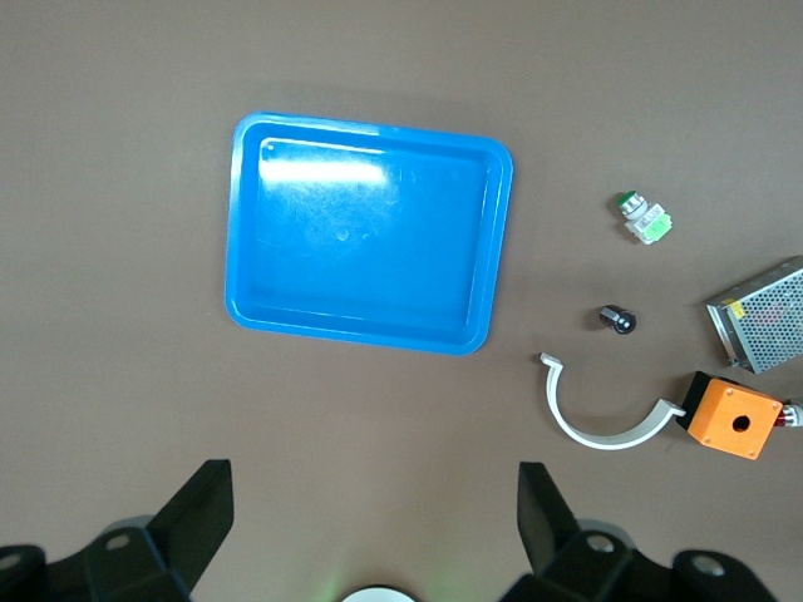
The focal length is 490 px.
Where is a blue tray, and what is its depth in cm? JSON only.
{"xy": [366, 226], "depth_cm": 61.4}
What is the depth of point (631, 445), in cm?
65.6
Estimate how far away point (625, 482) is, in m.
0.667
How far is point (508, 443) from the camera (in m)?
0.662
